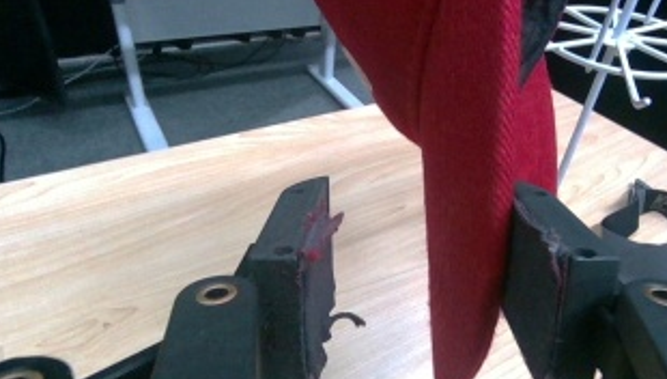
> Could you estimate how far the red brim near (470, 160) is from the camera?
0.089 m
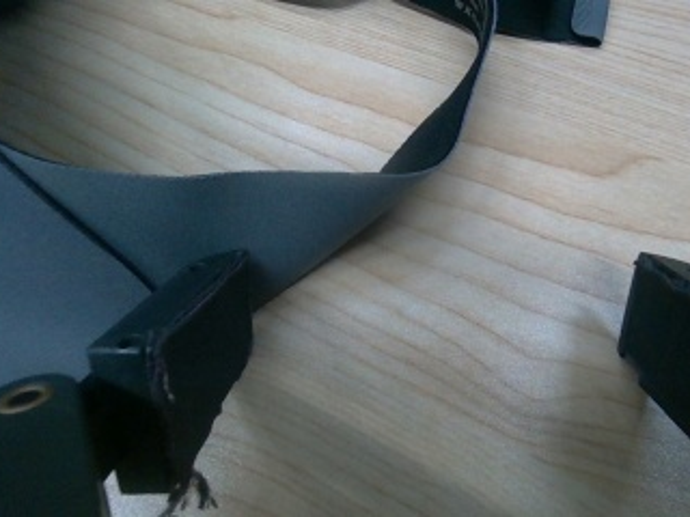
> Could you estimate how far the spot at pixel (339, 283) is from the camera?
0.112 m
